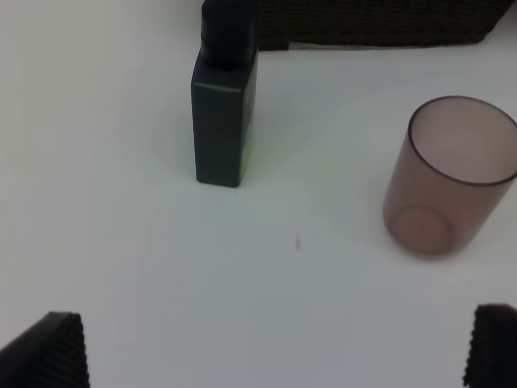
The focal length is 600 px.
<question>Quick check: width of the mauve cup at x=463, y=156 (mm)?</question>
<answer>Just about 66 millimetres.</answer>
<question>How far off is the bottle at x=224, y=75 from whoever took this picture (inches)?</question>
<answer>14.5 inches from the camera.</answer>
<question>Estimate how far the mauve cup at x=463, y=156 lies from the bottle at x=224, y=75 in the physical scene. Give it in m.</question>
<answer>Close to 0.167 metres.</answer>
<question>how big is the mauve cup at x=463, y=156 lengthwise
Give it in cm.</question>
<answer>Looks like 10.8 centimetres.</answer>
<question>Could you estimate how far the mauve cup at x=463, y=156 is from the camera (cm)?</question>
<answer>Around 39.9 centimetres.</answer>
